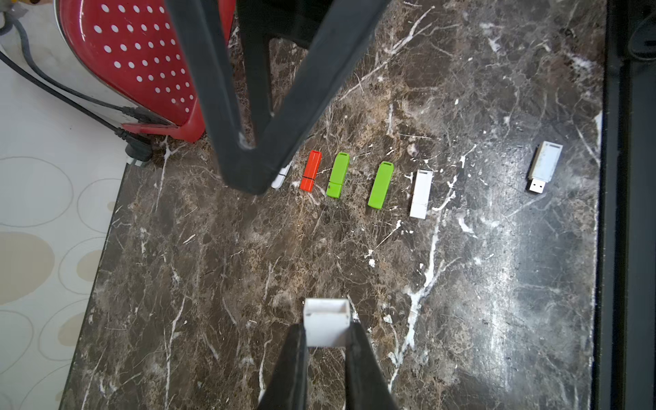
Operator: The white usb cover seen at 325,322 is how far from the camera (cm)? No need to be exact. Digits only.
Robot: 9
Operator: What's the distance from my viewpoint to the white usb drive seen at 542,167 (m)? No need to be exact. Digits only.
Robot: 0.25
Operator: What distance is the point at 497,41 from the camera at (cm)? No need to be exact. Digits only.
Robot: 29
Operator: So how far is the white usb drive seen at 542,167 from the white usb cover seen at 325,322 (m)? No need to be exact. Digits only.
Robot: 0.30
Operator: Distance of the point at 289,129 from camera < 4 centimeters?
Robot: No
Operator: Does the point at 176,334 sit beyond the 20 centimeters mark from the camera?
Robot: Yes
